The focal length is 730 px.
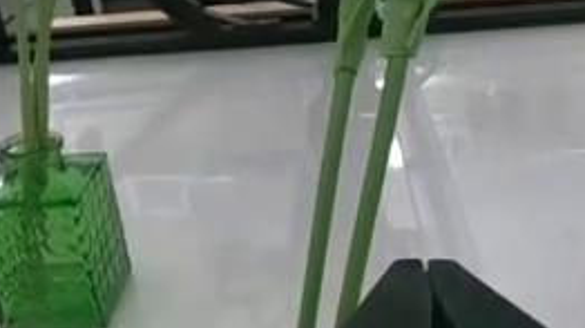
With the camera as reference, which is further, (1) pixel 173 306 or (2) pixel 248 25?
(2) pixel 248 25

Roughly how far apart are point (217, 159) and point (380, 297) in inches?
16.64

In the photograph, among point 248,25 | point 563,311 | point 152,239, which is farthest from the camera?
point 248,25

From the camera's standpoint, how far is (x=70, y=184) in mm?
336

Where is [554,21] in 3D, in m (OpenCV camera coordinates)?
(0.266, -0.145, 0.706)

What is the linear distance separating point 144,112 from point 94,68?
142mm

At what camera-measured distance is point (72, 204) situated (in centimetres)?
32.8

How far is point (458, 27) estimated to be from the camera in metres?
0.714

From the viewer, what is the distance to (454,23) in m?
0.714

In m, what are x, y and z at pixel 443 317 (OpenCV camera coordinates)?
(0.018, 0.018, 0.084)

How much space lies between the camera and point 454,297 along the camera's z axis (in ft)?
0.292

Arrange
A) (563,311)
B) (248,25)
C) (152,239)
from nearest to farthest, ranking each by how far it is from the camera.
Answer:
1. (563,311)
2. (152,239)
3. (248,25)

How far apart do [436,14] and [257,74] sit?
20.2cm

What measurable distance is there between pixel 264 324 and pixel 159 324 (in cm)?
5.1

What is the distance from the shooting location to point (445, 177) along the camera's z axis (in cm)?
45.2

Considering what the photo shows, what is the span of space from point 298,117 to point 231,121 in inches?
2.04

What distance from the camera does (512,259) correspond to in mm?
365

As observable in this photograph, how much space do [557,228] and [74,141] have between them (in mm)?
357

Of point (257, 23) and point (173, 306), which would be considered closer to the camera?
point (173, 306)

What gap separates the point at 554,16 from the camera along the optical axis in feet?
2.321

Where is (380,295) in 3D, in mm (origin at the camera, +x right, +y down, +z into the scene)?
(11, 17, 90)

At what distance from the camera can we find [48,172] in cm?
33.7
